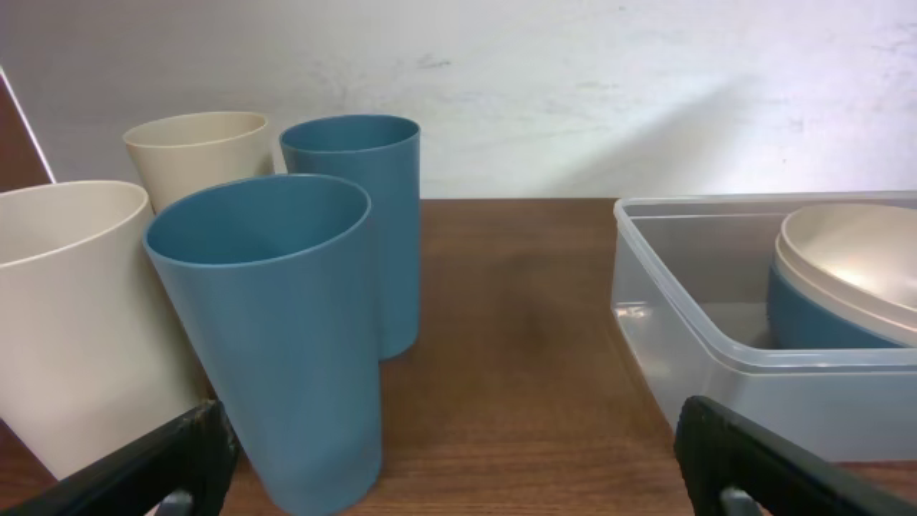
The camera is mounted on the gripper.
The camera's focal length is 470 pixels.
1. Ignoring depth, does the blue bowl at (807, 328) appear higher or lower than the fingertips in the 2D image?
higher
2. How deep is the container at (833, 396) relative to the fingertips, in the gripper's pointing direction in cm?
~10.8 centimetres
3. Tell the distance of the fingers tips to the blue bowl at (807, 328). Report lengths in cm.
~31.2 centimetres
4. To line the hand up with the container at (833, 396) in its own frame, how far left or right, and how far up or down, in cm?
right: 18.9 centimetres and down: 9.2 centimetres
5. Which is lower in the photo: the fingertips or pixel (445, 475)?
pixel (445, 475)
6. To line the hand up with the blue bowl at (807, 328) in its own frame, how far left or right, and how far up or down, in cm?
right: 23.0 centimetres and down: 10.3 centimetres
